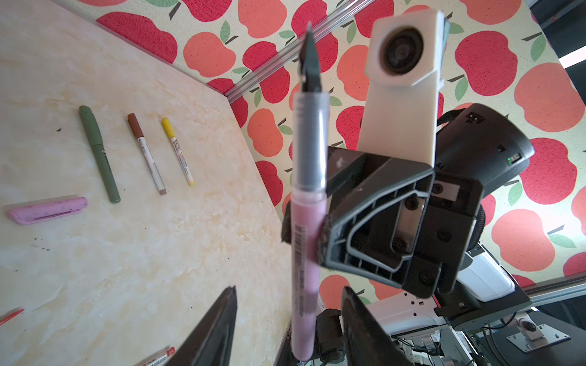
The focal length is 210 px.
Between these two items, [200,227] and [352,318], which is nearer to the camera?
[352,318]

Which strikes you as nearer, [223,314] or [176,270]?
[223,314]

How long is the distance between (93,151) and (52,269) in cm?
14.8

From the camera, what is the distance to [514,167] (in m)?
0.16

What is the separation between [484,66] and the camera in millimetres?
628

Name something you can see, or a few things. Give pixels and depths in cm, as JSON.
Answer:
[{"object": "pink pen", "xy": [309, 202], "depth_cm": 6.4}]

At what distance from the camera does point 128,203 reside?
30.2cm

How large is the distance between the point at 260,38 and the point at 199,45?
0.655ft

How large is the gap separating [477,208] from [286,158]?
721mm

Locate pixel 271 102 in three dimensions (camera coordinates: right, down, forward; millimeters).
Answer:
(-69, -285, 821)

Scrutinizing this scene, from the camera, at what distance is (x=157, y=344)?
10.25 inches

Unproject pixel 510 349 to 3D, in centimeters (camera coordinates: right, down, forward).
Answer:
(65.3, 46.8, 60.3)

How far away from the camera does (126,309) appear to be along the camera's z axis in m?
0.25

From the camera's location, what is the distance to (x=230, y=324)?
0.272ft

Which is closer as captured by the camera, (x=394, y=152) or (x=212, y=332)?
(x=212, y=332)

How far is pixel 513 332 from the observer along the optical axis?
647 millimetres

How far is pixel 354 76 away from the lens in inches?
28.98
